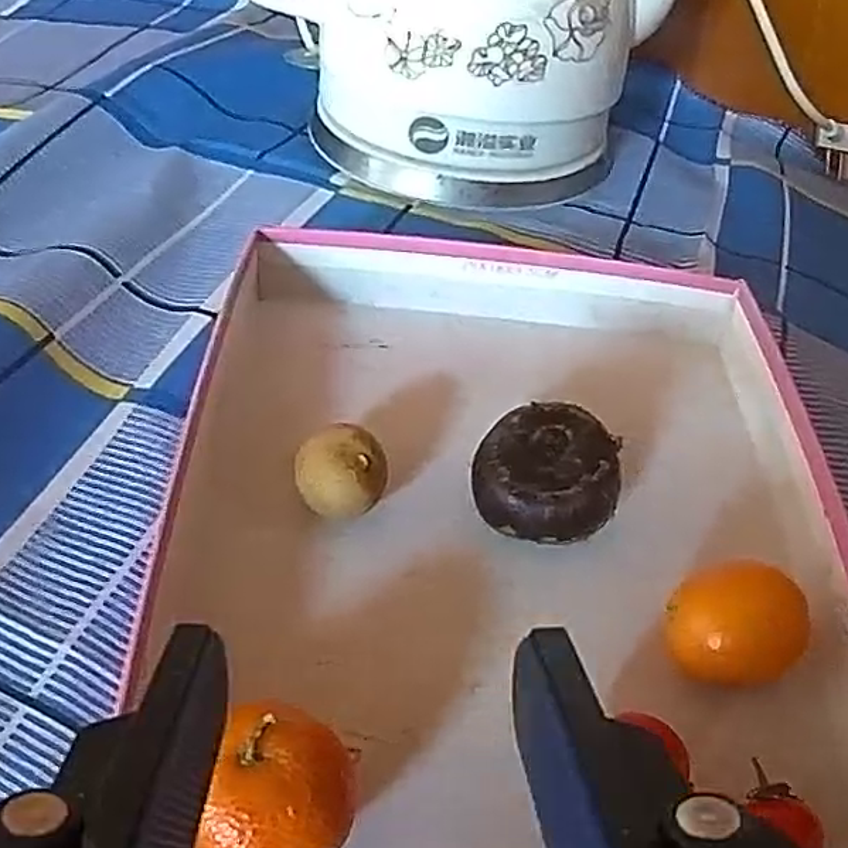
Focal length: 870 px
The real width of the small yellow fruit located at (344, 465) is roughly 26 mm.
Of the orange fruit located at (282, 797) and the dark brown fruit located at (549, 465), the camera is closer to the orange fruit.
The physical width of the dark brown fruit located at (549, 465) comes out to 43 mm.
